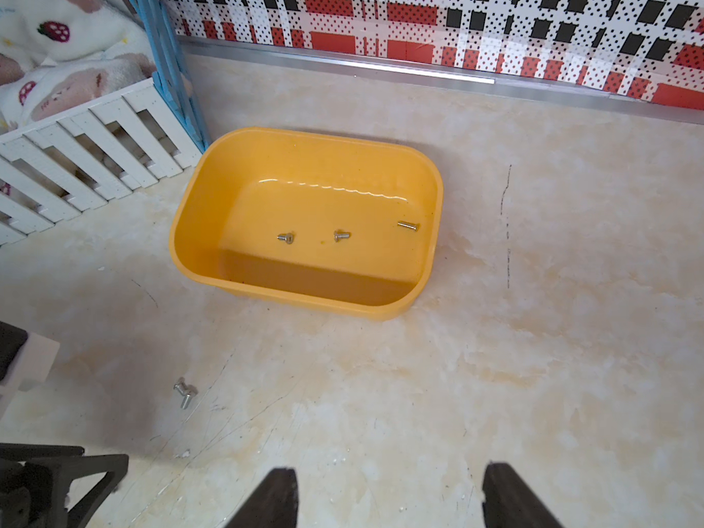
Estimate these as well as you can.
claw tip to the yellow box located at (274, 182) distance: 0.381 m
